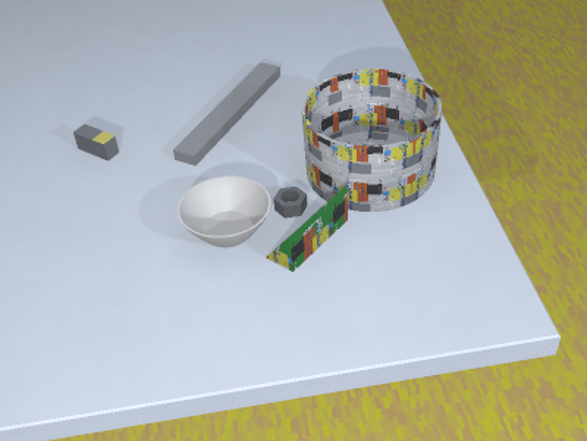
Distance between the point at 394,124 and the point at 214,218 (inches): 9.9
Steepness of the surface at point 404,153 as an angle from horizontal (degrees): 89
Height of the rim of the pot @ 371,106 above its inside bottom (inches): 3.3
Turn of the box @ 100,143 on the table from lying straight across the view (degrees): 33
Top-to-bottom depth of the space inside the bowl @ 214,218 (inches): 1.3
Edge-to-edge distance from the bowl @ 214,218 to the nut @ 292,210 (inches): 0.7
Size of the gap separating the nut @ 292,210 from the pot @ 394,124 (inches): 0.8
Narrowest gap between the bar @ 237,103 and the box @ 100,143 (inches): 2.9
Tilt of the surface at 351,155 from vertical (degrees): 0
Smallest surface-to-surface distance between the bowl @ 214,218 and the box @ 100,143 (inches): 6.2
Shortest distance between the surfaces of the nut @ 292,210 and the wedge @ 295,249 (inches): 0.4
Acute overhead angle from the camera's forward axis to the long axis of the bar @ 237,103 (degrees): 31
